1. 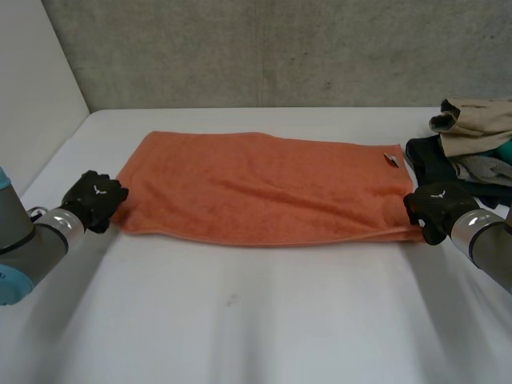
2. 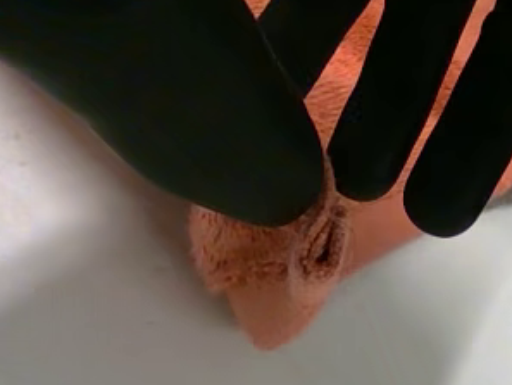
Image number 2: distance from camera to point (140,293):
6.1 inches
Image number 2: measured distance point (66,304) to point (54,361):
0.5 inches
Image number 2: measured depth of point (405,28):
5.2 inches
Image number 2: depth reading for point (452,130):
4.9 inches
